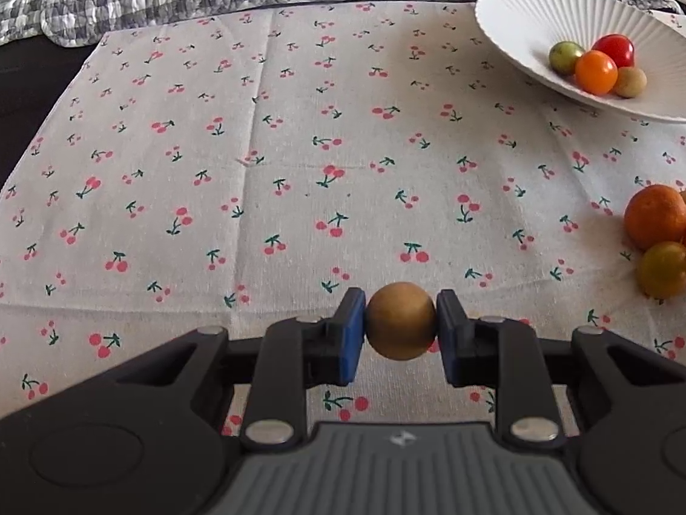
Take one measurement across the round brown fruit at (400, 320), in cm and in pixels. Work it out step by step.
True span: about 2.5 cm
Opposite edges: (400, 282), (400, 360)
Span in the image = 360 - 282 = 78 px
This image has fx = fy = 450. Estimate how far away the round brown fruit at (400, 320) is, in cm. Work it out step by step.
Distance = focal length * true span / span in the image = 450 * 2.5 / 78 = 14.4 cm
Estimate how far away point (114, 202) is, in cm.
22.2
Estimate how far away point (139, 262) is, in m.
0.198
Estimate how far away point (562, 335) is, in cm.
18.5
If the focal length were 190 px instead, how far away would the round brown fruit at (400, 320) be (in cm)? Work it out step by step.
Distance = focal length * true span / span in the image = 190 * 2.5 / 78 = 6.1 cm
